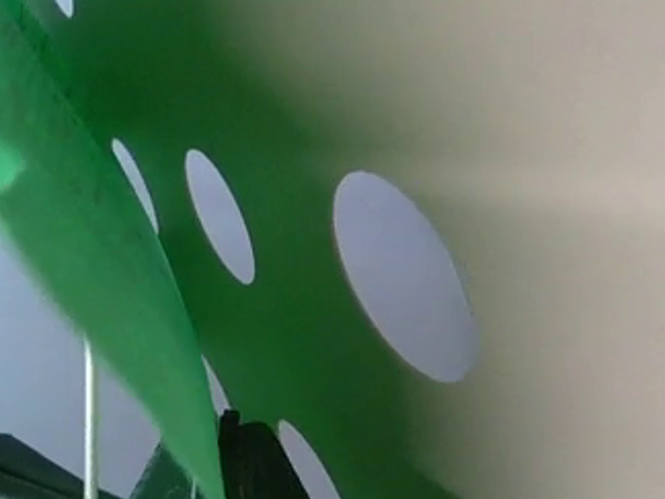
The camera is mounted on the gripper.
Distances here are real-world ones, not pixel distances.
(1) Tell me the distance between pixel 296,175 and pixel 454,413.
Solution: roughly 3.2 cm
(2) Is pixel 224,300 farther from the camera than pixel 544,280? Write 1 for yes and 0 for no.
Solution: 1
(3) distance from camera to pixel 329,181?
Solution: roughly 9.1 cm
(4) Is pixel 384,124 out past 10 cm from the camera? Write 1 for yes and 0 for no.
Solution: 0
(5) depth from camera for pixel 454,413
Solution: roughly 9.4 cm
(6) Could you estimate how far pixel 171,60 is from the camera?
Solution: roughly 10.8 cm
